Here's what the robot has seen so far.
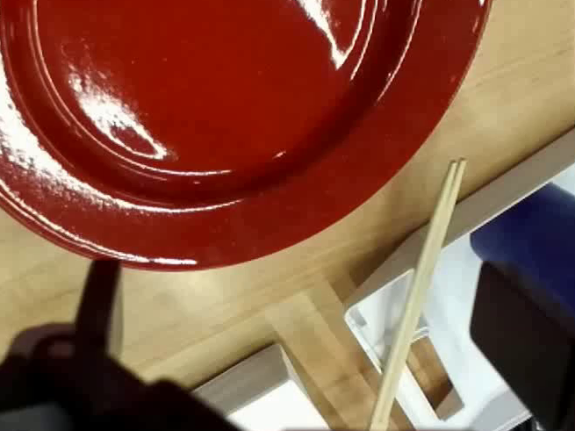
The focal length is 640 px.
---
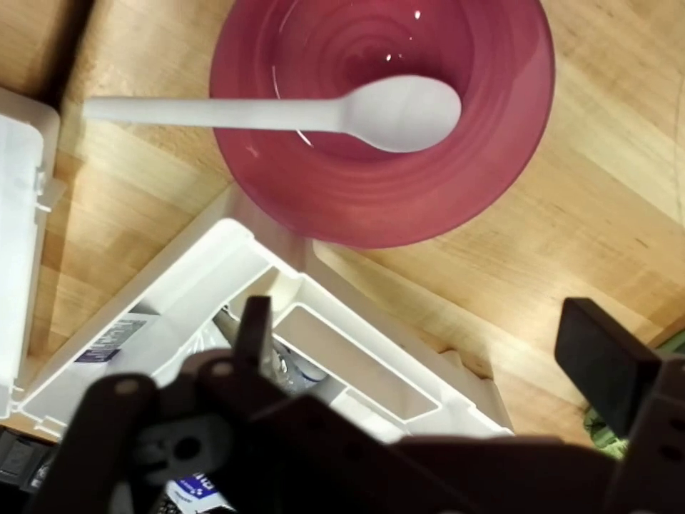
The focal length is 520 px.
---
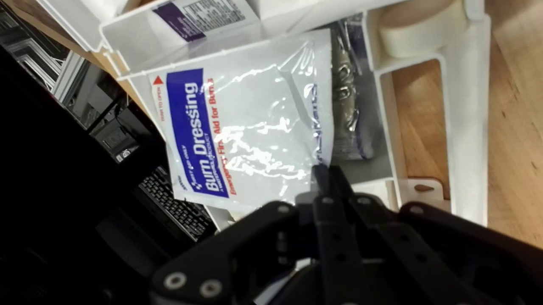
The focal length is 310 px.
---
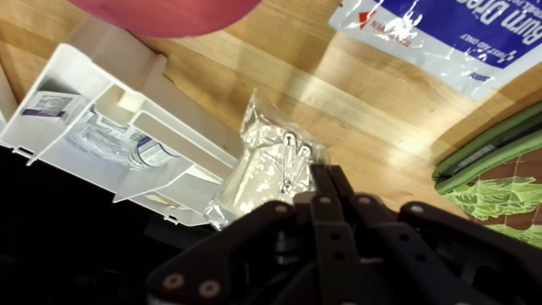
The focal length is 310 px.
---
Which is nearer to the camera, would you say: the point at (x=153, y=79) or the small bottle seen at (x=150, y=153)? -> the point at (x=153, y=79)
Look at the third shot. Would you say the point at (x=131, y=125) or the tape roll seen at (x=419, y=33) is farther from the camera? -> the point at (x=131, y=125)
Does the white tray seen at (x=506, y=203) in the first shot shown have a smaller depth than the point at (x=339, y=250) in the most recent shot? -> no
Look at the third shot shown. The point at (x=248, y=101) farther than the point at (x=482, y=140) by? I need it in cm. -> 3.8 centimeters
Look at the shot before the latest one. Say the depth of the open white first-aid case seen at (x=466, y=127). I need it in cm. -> 13.5 centimeters
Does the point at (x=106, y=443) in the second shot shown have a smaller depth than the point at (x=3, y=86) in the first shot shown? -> yes
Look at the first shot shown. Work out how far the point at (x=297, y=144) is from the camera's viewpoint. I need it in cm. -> 34.4 centimeters
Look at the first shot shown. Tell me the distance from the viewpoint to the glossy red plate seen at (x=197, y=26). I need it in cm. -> 29.2 centimeters
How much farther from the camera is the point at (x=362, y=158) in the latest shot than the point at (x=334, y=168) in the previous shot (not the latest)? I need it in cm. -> 12.3 centimeters
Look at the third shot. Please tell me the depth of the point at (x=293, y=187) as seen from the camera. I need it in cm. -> 18.3 centimeters
